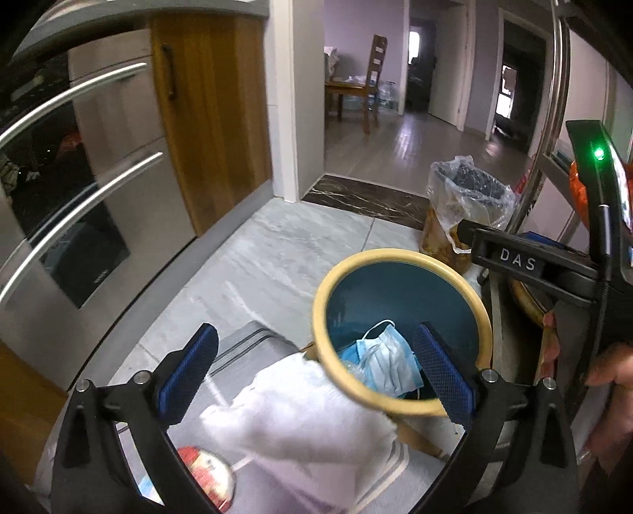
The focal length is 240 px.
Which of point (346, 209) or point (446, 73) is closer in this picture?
point (346, 209)

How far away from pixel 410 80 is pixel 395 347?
4.187 meters

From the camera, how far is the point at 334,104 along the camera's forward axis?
2.222m

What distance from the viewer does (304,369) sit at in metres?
0.280

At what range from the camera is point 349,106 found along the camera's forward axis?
254.9 centimetres

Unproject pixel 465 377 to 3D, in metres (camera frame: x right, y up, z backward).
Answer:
(0.053, -0.041, -0.065)

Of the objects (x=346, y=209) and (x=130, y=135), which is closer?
(x=130, y=135)

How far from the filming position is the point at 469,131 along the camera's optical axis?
2.516 m

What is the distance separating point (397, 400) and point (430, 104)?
4.198 m

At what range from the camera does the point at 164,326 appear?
567mm

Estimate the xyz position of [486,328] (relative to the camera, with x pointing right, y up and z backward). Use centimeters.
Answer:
(24.6, -9.8, -27.2)

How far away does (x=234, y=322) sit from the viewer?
59.1 centimetres

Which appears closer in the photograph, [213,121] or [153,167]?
[153,167]

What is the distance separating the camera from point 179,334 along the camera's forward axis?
0.555m

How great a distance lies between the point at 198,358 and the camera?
0.283 ft

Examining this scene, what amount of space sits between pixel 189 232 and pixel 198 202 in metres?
0.089

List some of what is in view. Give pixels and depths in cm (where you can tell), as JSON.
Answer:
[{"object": "green light", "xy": [598, 153]}, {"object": "crumpled white paper towel", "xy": [301, 399], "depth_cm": 25.0}]

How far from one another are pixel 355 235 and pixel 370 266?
1.527 ft
